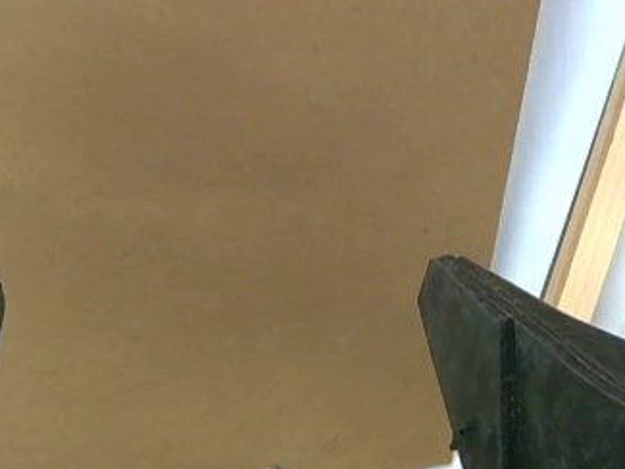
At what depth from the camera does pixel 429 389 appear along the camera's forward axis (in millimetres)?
340

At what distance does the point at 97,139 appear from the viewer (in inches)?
9.43

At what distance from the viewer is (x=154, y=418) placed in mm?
284

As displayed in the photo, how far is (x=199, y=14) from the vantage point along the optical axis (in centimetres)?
24.1

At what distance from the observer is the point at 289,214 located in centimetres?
28.0

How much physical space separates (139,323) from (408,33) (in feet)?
0.473

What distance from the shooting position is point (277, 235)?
28.1cm

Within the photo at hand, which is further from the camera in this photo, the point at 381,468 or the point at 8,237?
the point at 381,468

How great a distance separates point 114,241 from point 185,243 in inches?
1.00

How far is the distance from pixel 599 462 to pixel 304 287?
0.697 feet

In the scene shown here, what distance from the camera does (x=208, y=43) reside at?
0.246m

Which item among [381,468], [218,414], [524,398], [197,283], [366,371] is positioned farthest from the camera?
[381,468]

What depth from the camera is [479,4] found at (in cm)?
29.0

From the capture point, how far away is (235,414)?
0.300 metres

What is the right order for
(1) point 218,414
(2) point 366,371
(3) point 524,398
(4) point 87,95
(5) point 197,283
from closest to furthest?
(3) point 524,398
(4) point 87,95
(5) point 197,283
(1) point 218,414
(2) point 366,371

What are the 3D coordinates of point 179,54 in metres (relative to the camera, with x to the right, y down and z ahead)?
(-0.044, -0.059, 0.242)

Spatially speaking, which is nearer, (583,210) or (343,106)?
(343,106)

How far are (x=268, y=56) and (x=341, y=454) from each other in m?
0.174

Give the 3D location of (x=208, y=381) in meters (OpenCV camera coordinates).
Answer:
(-0.040, 0.056, 0.289)

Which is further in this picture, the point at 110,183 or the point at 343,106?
the point at 343,106

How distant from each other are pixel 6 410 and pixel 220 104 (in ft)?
0.421

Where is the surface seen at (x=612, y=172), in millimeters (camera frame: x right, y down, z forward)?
(129, -27, 337)

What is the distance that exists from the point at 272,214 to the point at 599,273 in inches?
6.17
